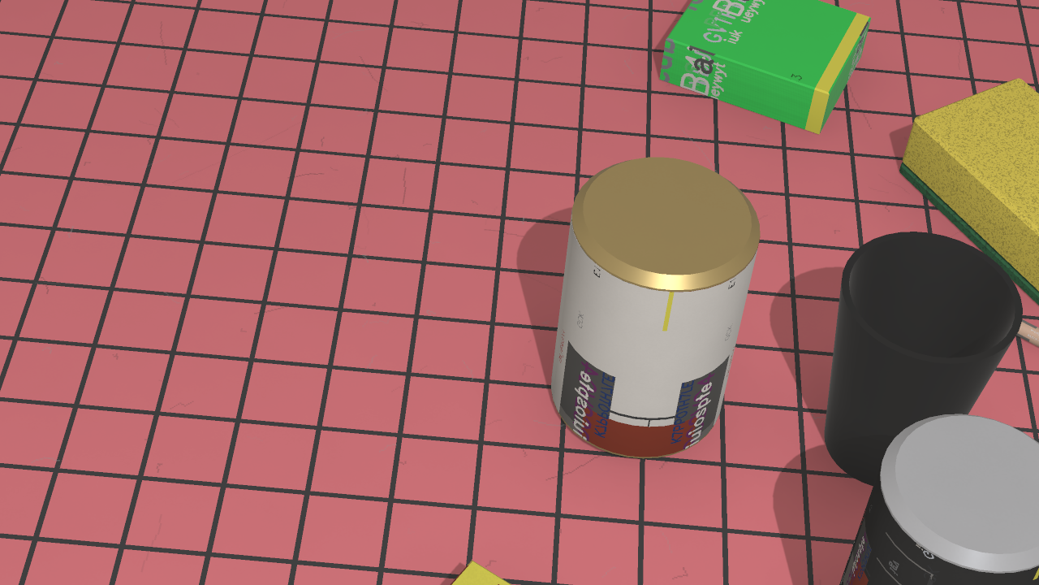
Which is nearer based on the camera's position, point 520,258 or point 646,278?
point 646,278

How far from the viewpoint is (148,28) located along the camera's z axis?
0.924 meters

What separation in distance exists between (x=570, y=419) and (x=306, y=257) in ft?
0.505

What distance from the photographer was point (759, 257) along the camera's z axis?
837mm

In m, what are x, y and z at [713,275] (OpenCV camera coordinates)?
(0.074, -0.007, 0.674)

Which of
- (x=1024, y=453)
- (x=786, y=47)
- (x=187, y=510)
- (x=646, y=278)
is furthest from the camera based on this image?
(x=786, y=47)

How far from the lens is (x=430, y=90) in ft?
2.968

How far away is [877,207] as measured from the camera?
2.843 ft

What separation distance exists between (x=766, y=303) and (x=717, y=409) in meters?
0.085

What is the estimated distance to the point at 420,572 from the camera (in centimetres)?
70.3

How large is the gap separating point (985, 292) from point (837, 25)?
0.801ft

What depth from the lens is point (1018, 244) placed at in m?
0.824

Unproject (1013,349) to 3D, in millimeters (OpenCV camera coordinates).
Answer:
(224, 26, 807)

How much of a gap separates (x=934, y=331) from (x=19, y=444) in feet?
1.256

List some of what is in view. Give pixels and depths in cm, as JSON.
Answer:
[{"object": "cup", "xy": [918, 315], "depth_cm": 74.6}]

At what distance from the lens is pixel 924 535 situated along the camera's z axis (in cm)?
58.2

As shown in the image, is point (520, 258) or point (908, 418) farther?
point (520, 258)

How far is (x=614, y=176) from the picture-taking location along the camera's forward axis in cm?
70.6
